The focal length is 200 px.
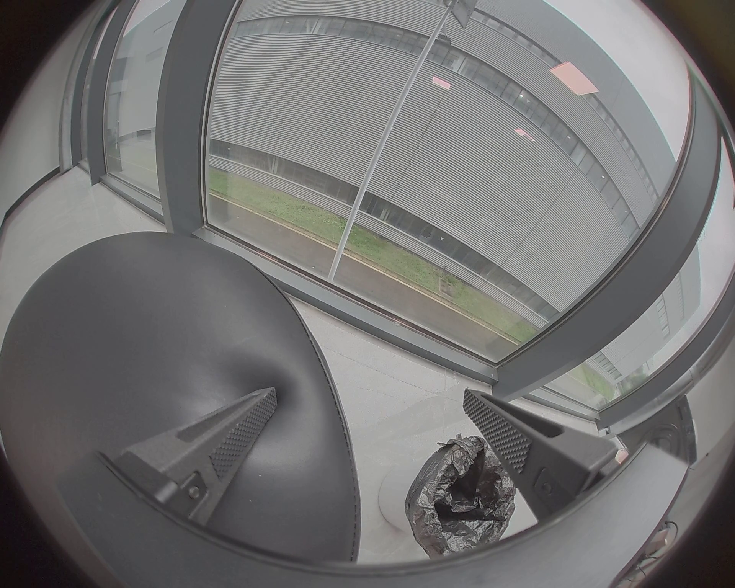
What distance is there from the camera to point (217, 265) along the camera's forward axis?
0.120 m

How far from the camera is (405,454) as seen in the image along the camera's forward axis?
450 millimetres

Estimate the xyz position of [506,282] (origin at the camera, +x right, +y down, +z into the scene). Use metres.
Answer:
(0.415, -0.039, 0.522)

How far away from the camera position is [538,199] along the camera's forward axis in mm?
361

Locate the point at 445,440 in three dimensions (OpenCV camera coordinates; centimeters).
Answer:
(24.0, 45.1, 51.2)

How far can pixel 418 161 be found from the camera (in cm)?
39.5

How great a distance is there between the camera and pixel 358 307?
0.680 m

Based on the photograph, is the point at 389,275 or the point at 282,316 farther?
the point at 389,275

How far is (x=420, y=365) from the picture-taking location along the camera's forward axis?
26.32 inches

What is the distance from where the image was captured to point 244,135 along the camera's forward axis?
1.363ft

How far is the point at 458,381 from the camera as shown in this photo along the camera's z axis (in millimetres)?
678

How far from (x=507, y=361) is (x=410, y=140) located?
839mm

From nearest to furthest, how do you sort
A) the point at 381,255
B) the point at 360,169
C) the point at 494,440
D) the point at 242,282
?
the point at 494,440 < the point at 242,282 < the point at 360,169 < the point at 381,255

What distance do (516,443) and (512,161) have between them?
53.3cm

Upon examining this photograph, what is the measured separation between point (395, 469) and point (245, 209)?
2.930 feet

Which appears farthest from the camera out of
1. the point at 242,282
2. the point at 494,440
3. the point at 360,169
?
the point at 360,169

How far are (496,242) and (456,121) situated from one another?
0.311m

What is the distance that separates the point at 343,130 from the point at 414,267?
1.328 feet

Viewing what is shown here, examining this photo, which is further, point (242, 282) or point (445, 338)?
point (445, 338)

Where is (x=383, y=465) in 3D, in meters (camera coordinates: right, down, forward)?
(0.041, 0.438, 0.415)

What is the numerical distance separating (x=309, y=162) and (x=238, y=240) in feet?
1.337

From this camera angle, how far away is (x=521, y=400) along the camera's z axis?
72.9cm

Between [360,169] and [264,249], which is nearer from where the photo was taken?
[360,169]
